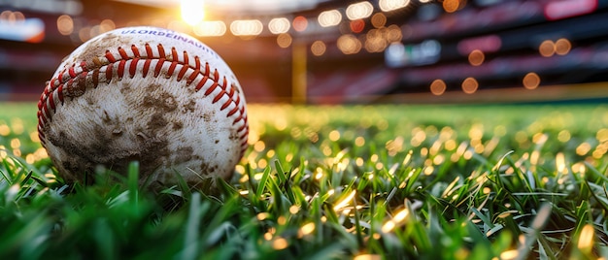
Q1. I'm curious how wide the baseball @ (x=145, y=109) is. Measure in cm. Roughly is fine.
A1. 7 centimeters, roughly.

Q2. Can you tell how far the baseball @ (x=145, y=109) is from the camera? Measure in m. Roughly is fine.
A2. Roughly 0.21 meters.

